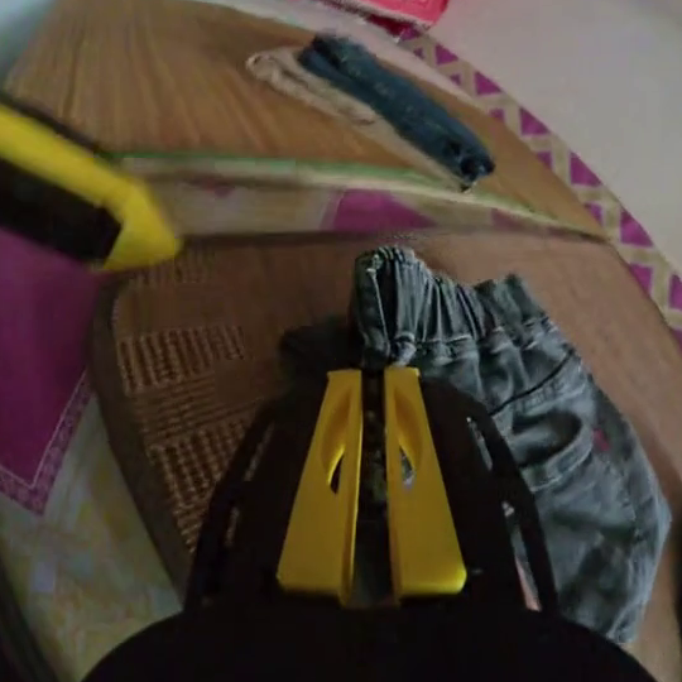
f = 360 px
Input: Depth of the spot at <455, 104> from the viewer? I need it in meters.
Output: 1.356 m.
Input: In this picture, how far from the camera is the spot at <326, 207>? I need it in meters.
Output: 0.394 m.
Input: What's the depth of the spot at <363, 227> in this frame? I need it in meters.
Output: 0.406 m.
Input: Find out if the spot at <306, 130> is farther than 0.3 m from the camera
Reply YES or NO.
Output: YES.
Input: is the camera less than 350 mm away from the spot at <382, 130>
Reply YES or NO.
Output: NO.
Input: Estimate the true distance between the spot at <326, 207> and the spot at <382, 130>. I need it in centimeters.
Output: 25.7 cm.
